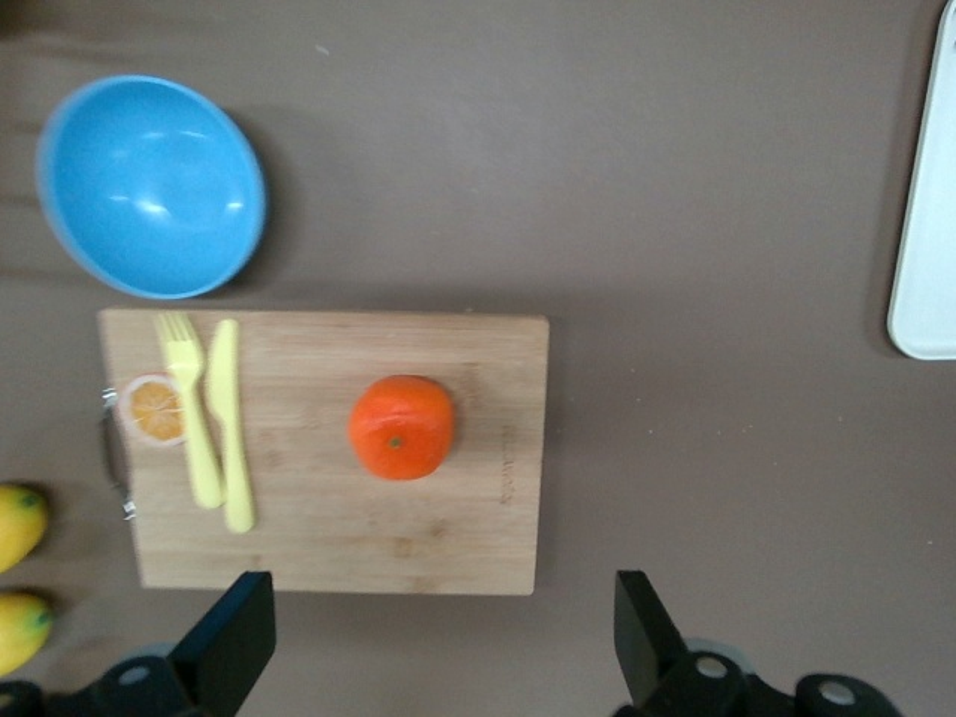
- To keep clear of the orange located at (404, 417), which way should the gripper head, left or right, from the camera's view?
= right
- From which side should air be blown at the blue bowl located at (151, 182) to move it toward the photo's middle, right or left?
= left
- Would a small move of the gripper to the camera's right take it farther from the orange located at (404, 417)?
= yes
